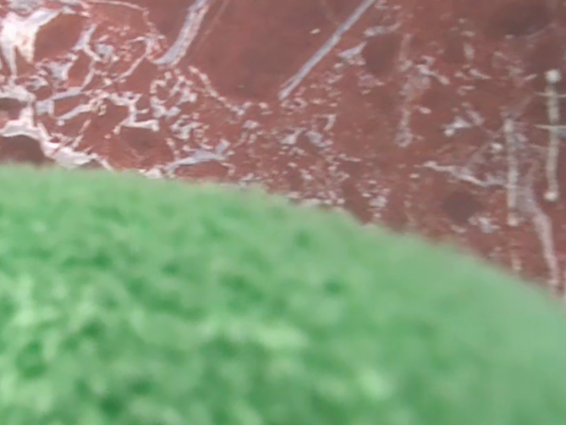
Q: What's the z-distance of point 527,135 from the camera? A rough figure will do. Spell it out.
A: nine inches
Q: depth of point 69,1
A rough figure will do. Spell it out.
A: eight inches
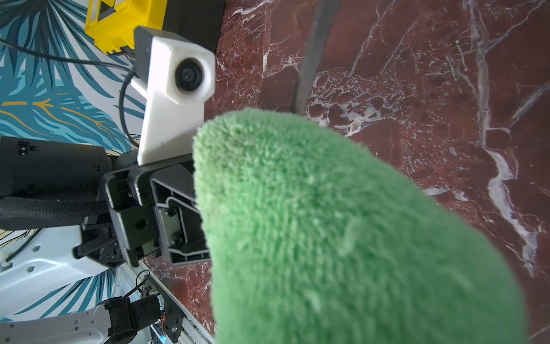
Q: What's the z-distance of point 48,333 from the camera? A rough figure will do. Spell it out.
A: twelve inches
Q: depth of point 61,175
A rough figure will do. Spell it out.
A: six inches
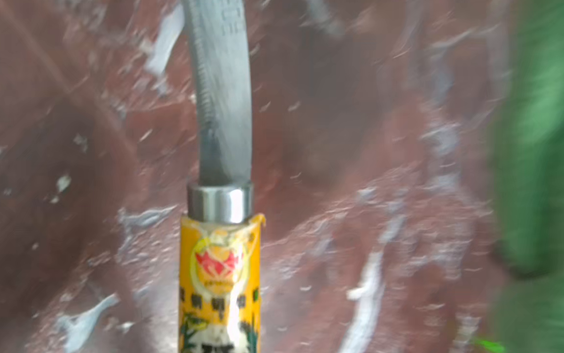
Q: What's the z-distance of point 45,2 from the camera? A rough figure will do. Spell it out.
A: four inches
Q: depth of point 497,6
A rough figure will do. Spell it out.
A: twelve inches
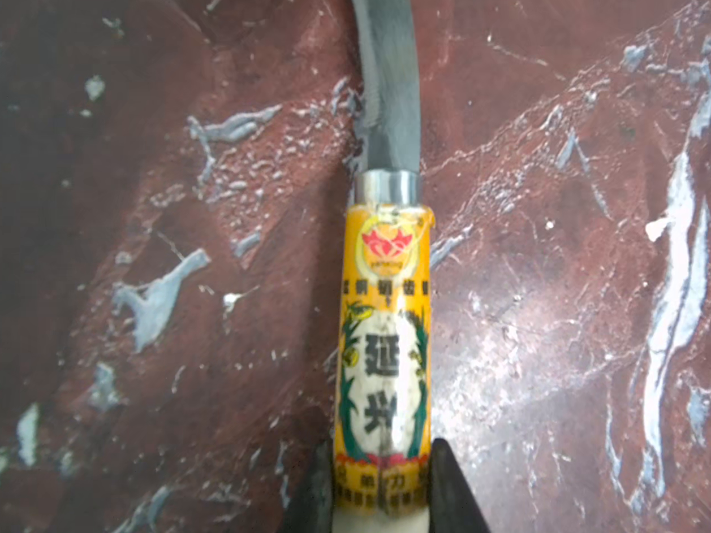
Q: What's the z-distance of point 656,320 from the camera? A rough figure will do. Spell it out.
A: five inches
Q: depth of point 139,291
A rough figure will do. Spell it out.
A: four inches
